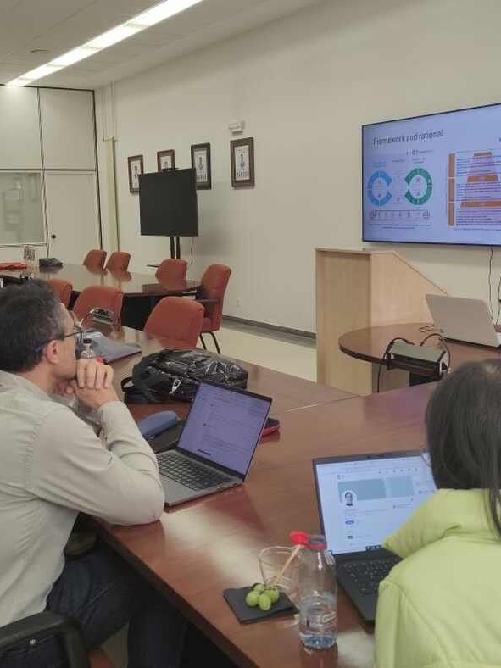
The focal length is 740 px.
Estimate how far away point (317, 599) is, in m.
1.224
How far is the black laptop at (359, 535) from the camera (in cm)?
146.3
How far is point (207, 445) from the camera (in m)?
1.872
